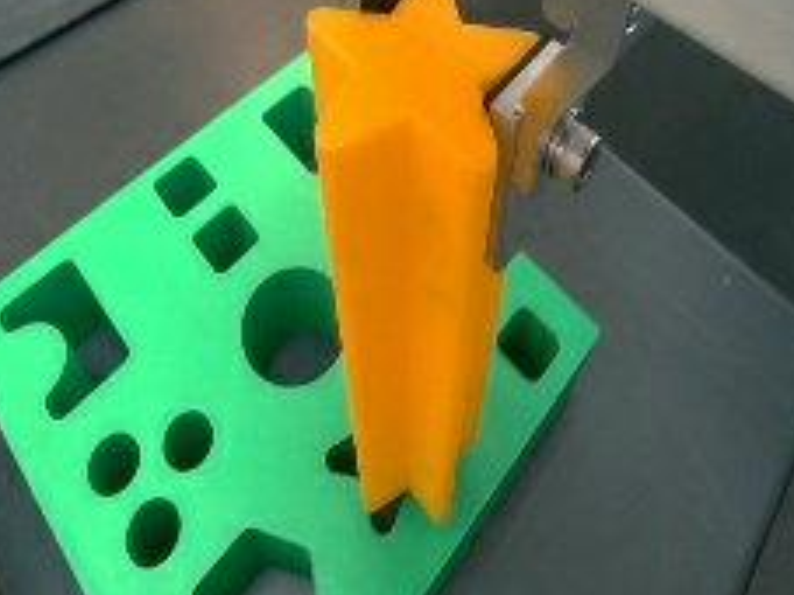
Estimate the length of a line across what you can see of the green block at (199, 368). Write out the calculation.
True span ≈ 23.0 cm
Endpoints: (59, 242), (440, 583)
Apparent span = √((440 − 59)² + (583 − 242)²) = 511 px
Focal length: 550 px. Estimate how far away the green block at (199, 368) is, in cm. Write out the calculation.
Distance from the camera = focal length × true span / apparent span = 550 × 23.0 / 511 = 24.8 cm
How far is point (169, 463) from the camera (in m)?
0.24
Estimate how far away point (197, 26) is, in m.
0.44
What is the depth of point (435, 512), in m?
0.21
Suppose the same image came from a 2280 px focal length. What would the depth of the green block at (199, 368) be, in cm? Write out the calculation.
Distance from the camera = focal length × true span / apparent span = 2280 × 23.0 / 511 = 102.6 cm
